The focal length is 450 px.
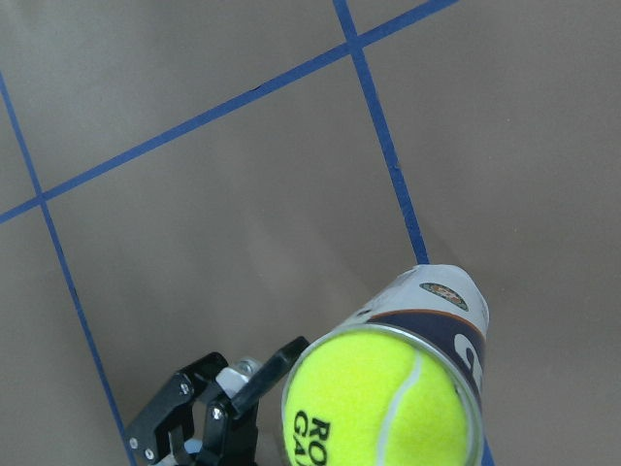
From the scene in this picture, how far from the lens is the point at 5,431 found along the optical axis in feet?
2.043

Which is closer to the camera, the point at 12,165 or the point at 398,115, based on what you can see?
the point at 398,115

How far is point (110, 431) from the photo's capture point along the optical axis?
1.771 ft

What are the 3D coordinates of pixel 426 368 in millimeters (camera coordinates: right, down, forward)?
(44, 52, 169)

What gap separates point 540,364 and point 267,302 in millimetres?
237

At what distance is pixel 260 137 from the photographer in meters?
0.405

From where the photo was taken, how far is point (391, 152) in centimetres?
36.4

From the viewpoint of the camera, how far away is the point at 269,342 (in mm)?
435

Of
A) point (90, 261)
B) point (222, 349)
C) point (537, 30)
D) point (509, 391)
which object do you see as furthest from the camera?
point (90, 261)

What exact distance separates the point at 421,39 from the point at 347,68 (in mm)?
61

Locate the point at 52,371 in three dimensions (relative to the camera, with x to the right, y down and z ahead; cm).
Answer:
(-32.5, 17.6, 56.3)

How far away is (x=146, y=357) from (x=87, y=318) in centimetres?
9.0

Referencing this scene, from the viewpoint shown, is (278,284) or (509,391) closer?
(509,391)

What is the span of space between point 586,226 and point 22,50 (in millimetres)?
584

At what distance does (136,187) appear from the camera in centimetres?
46.7

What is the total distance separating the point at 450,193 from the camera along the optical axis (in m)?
0.351

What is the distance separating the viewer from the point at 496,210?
0.341 m

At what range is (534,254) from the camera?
335 millimetres

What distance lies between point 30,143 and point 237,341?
334 mm

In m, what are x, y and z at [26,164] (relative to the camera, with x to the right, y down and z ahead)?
(-0.333, -0.078, 0.523)

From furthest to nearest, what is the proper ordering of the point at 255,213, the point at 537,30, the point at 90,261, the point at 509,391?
the point at 90,261, the point at 255,213, the point at 509,391, the point at 537,30

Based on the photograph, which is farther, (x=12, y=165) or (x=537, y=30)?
(x=12, y=165)

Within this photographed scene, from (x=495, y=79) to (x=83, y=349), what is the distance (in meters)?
0.521
